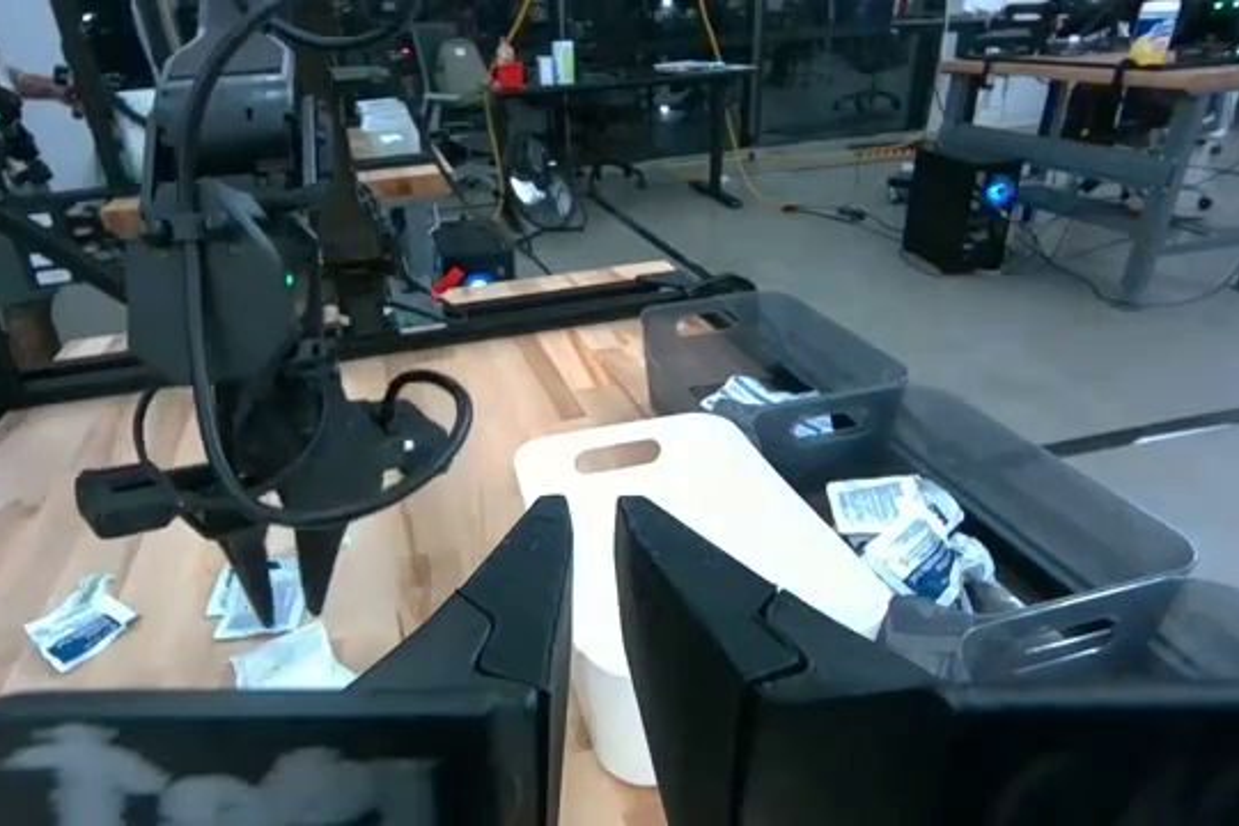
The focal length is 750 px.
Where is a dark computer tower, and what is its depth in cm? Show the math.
Location: (962, 191)
Endpoints: (951, 274), (968, 159)
Span in pixels = sqrt((968 - 951)**2 + (274 - 159)**2) = 116 px
Actual span ~ 45.7 cm
Distance = focal length * actual span / span in pixels = 750 * 45.7 / 116 = 295.5 cm
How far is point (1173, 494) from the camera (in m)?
1.758
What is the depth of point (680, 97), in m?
4.243
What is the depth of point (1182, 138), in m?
2.038
